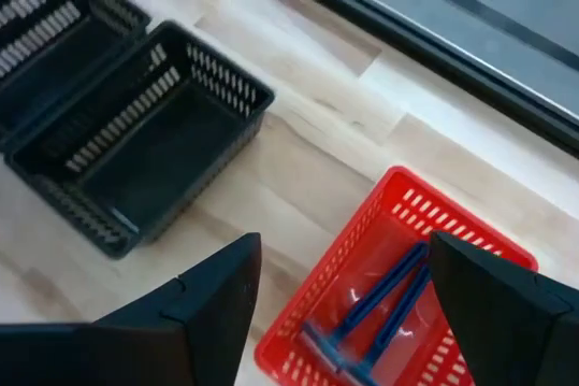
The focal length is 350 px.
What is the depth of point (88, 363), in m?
0.04
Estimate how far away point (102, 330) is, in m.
0.04
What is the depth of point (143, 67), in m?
0.28
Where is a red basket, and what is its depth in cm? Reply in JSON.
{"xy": [405, 210], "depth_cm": 26.4}
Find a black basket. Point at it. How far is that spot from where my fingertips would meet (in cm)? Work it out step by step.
Where the fingertips would meet: pixel (353, 252), depth ~ 10.9 cm
Black basket: pixel (119, 160), depth ~ 28.7 cm
Forward = object depth - fingertip depth = 28.7 - 10.9 = 17.8 cm
Right of the fingertips ~ -17.5 cm
Down from the fingertips ~ -4.4 cm
Distance = sqrt(forward**2 + right**2 + down**2) = sqrt(17.8**2 + (-17.5)**2 + (-4.4)**2) = 25.3 cm
